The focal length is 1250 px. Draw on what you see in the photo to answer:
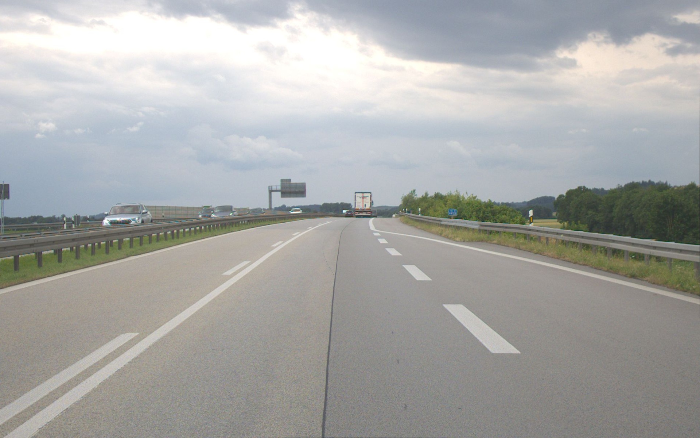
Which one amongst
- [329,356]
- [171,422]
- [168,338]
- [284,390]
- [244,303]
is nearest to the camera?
[171,422]

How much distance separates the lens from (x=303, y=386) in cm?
1030

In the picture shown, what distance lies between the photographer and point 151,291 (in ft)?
68.6

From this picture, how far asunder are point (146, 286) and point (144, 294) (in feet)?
6.60

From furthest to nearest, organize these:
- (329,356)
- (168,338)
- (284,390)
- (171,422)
(168,338) > (329,356) > (284,390) > (171,422)

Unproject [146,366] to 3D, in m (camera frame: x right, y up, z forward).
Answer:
(-1.84, -1.38, 11.45)

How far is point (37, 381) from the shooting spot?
34.2ft

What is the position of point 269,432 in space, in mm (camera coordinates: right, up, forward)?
(-528, -1457, 8414)

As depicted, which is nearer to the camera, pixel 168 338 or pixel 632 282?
pixel 168 338

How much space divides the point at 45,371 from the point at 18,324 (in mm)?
4254

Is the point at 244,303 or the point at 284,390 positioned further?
the point at 244,303

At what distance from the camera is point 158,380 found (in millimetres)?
10625

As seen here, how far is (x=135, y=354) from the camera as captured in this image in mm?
12339

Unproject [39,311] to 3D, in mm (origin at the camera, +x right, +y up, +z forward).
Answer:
(-4134, -1295, 16791)

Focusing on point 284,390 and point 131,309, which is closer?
point 284,390

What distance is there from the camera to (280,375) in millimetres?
11053

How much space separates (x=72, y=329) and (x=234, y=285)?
25.4ft

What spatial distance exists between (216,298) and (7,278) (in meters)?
6.29

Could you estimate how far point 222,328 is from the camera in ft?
48.8

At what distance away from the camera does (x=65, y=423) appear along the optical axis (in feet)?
28.1

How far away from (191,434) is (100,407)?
4.29ft

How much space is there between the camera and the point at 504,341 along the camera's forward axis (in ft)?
45.3

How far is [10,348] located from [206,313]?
14.5ft
